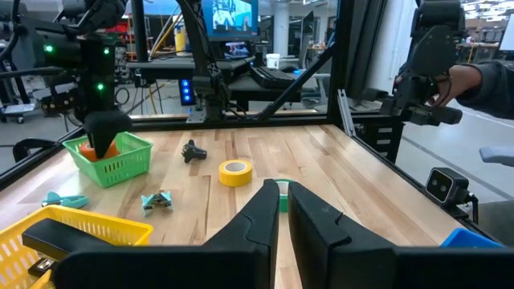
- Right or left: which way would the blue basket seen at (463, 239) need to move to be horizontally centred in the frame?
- left
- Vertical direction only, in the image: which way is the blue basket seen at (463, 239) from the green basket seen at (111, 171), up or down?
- down
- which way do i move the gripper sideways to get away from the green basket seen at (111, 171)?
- right
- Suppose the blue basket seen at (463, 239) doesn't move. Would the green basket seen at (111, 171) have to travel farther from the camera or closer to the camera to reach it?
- closer
